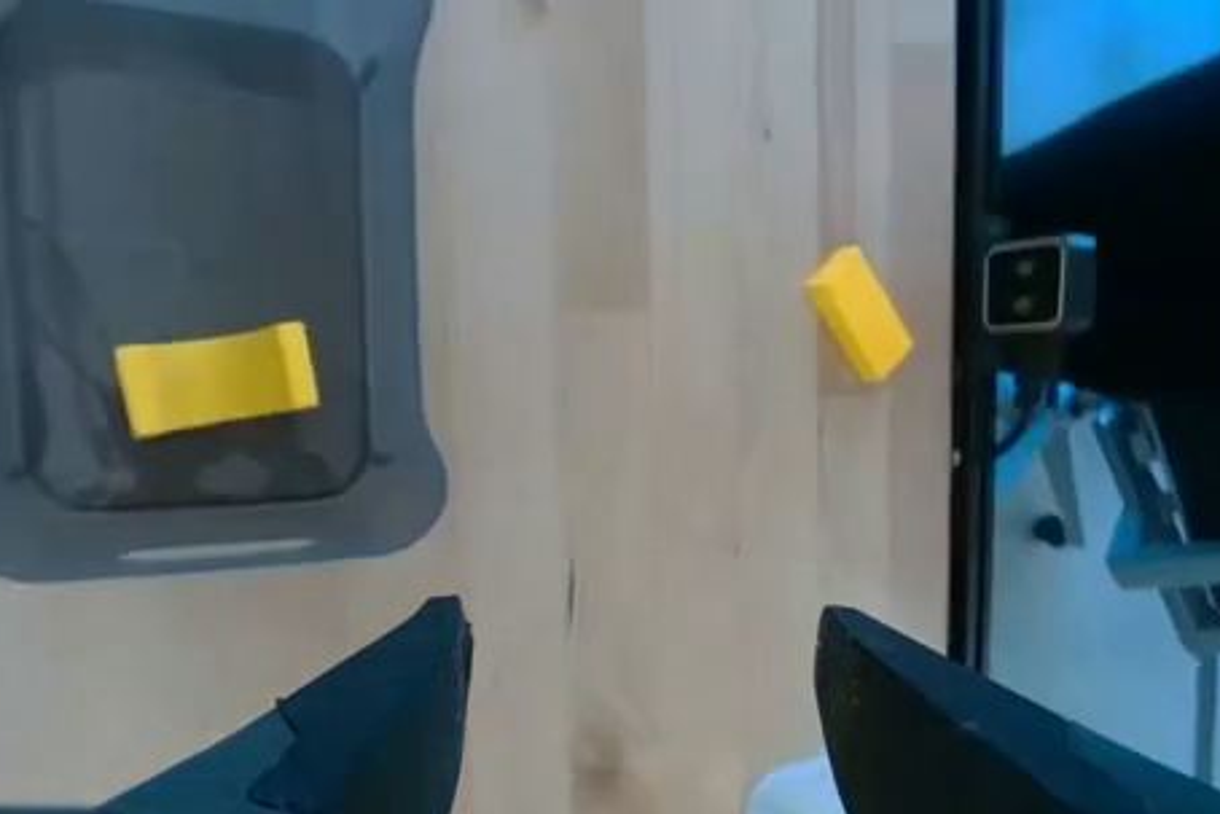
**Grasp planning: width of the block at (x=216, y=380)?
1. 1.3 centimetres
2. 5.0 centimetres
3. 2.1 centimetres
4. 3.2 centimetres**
4.

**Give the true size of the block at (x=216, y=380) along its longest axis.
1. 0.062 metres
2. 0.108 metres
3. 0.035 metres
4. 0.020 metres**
1.

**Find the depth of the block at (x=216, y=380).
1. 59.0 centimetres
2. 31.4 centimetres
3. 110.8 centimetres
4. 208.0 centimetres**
2.

